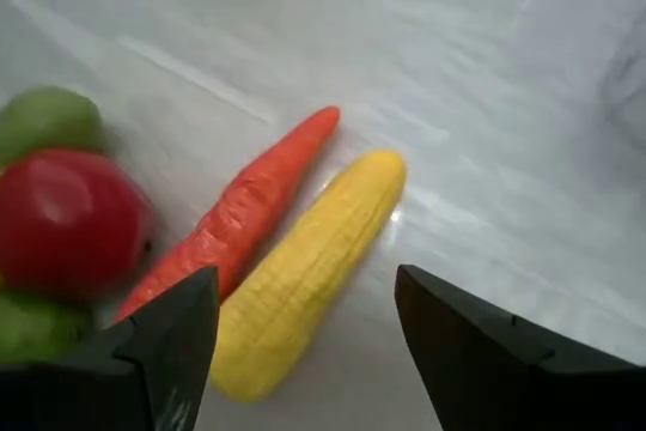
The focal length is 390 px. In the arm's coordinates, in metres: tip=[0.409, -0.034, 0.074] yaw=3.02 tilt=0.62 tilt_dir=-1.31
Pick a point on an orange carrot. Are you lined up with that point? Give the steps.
Orange carrot: at (238, 218)
Going straight down, the gripper lands at: (327, 287)
Error right in the image ~ -0.038 m
Error up in the image ~ 0.030 m
Image right, in the arm's axes = (cos(yaw), sin(yaw)) = (cos(3.02), sin(3.02)) = (-0.993, 0.121)
Image up, in the arm's axes = (-sin(yaw), cos(yaw)) = (-0.121, -0.993)
Move = error right * image right + error up * image up = -0.038 * (-0.993, 0.121) + 0.030 * (-0.121, -0.993) = (0.034, -0.034) m
Target = tip + move = (0.409, -0.034) + (0.034, -0.034) = (0.443, -0.068) m
Distance to move = sqrt(0.034**2 + (-0.034)**2) = 0.048 m
Lined up (within 0.02 m)? 0.048 >= 0.02, so no
